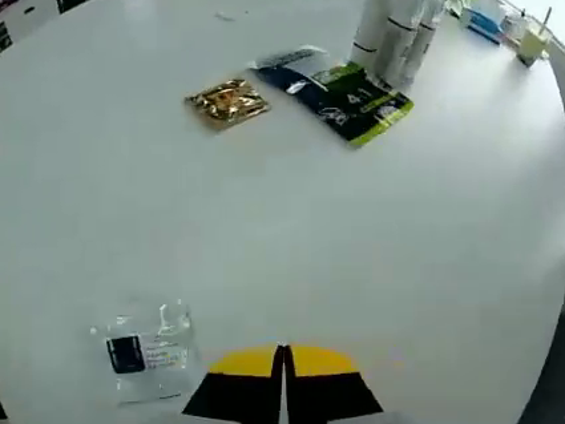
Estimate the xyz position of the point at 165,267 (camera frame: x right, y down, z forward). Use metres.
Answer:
(-0.071, 0.034, 0.158)

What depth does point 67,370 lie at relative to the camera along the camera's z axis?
0.114 meters

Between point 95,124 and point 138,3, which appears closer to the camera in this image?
point 95,124

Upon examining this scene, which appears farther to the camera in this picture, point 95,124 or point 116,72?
point 116,72

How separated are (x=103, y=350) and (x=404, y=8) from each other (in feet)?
1.221

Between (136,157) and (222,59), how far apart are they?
0.160 meters

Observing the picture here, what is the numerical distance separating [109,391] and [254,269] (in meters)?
0.119

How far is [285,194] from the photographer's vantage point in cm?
19.3

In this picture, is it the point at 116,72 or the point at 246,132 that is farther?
the point at 116,72

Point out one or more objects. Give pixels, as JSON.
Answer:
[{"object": "clear packet", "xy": [149, 348]}]

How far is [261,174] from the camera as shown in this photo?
20.0cm

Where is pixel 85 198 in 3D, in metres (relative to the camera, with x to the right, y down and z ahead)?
(-0.149, -0.011, 0.176)

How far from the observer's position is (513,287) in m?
0.172

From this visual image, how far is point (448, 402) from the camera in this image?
12.8 cm

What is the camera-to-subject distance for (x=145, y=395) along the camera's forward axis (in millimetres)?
118

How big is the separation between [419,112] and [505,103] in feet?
0.812

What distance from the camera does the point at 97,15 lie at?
1.294 ft

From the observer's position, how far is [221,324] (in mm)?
146
